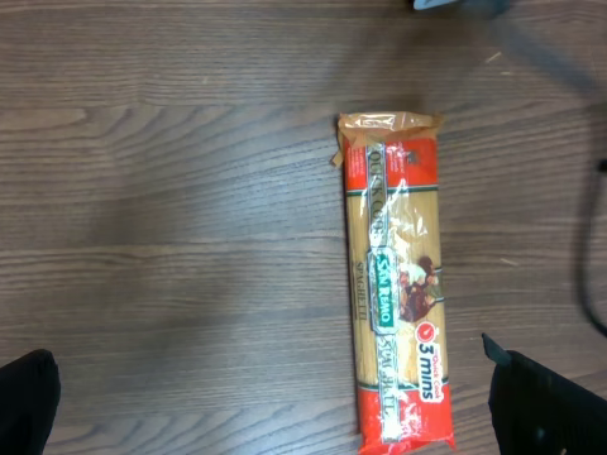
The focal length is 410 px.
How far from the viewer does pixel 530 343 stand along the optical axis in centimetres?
44.5

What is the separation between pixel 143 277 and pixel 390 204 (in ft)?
0.762

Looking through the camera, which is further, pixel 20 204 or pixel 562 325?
pixel 562 325

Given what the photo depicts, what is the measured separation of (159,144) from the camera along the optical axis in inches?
14.30

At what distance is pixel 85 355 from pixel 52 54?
270 millimetres

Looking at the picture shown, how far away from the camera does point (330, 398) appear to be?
0.402 metres

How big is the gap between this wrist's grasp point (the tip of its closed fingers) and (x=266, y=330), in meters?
0.301

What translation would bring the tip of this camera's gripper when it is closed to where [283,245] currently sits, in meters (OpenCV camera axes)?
(-0.010, -0.017, 0.294)

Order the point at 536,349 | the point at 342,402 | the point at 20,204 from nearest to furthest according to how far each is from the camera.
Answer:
the point at 20,204 → the point at 342,402 → the point at 536,349

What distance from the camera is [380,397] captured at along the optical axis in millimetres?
381

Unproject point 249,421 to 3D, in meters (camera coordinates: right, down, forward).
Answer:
(-0.052, 0.185, 0.387)

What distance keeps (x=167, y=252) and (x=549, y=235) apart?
38.7cm

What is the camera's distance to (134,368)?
36.4 cm

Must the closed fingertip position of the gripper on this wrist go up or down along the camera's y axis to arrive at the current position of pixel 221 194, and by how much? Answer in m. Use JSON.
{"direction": "up", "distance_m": 0.065}

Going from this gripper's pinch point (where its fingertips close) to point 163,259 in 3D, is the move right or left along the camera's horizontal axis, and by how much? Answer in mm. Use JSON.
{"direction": "left", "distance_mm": 119}

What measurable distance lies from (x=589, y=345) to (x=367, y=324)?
0.853 ft

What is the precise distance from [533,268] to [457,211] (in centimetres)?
10.4

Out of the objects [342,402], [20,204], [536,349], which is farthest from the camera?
[536,349]

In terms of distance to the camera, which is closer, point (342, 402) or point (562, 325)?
point (342, 402)

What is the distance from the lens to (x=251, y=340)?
15.16 inches

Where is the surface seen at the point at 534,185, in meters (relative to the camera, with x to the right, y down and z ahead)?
(0.236, -0.044, 0.440)

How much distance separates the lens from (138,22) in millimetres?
357

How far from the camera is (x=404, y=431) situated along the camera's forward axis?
0.385 metres

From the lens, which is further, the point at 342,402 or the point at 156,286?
the point at 342,402

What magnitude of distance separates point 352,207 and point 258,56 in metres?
0.166

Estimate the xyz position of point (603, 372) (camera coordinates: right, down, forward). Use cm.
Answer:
(32.0, 15.5, 46.3)

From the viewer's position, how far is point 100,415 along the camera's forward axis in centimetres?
35.9
